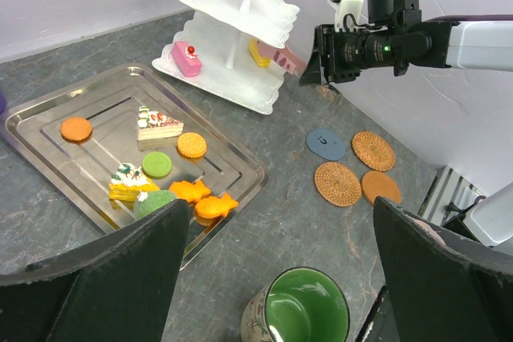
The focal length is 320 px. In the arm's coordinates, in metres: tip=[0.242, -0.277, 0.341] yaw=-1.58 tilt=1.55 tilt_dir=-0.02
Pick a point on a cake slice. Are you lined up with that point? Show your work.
Cake slice: pixel (158, 125)
Going straight down, the gripper lands at: (198, 337)
Gap right in the image ≈ -0.114 m
Gap up in the image ≈ 0.290 m
Image right, in the arm's axes = (cos(yaw), sin(yaw)) = (cos(-1.58), sin(-1.58)) = (-0.009, -1.000)
Image up, in the arm's axes = (-sin(yaw), cos(yaw)) = (1.000, -0.009)
Move = gap right × image right + gap up × image up = -0.114 × (-0.009, -1.000) + 0.290 × (1.000, -0.009) = (0.291, 0.111) m
New position = tip + move = (0.242, -0.277) + (0.291, 0.111) = (0.533, -0.166) m
Length of the move = √(0.291² + 0.111²) = 0.311 m
Lined up (within 0.02 m)? 0.311 ≥ 0.02, so no
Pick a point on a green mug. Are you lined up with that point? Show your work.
Green mug: pixel (297, 312)
Going straight down, the gripper lands at: (198, 337)
Gap right in the image ≈ 0.129 m
Gap up in the image ≈ 0.036 m
Image right, in the arm's axes = (cos(yaw), sin(yaw)) = (cos(-1.58), sin(-1.58)) = (-0.009, -1.000)
Image up, in the arm's axes = (-sin(yaw), cos(yaw)) = (1.000, -0.009)
Move = gap right × image right + gap up × image up = 0.129 × (-0.009, -1.000) + 0.036 × (1.000, -0.009) = (0.035, -0.129) m
New position = tip + move = (0.242, -0.277) + (0.035, -0.129) = (0.277, -0.406) m
Length of the move = √(0.035² + (-0.129)²) = 0.134 m
Lined up (within 0.02 m)? 0.134 ≥ 0.02, so no
